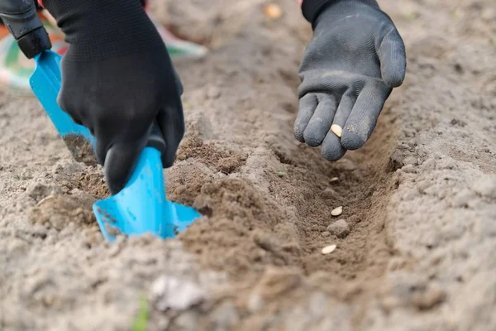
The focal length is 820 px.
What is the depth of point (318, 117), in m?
0.821
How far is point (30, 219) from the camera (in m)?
0.751
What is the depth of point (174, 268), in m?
0.669
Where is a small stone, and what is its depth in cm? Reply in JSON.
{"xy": [175, 294], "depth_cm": 64.7}
